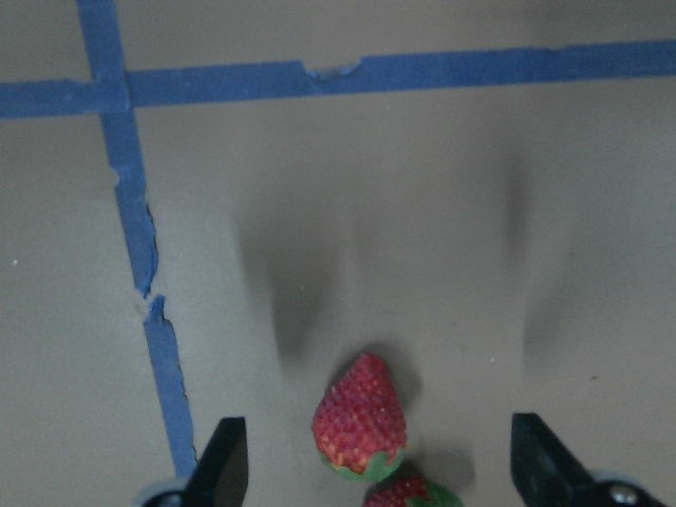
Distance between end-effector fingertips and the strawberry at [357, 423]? Close to 10 millimetres.
